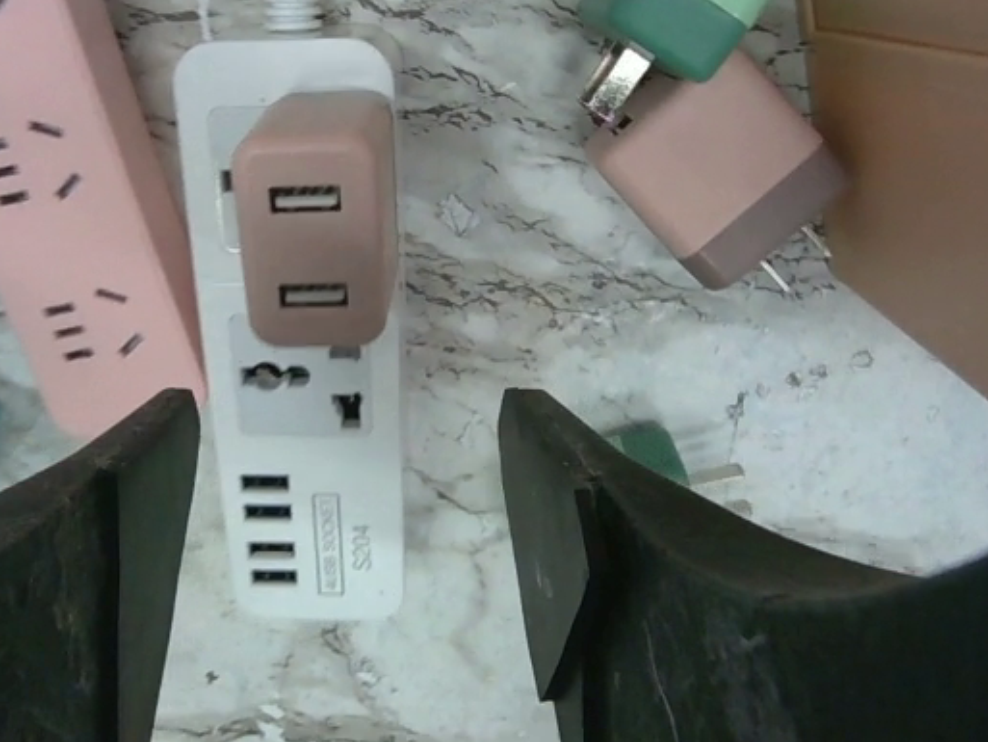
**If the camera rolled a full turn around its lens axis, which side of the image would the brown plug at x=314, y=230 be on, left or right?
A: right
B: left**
B

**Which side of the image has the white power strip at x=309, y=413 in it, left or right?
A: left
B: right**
A

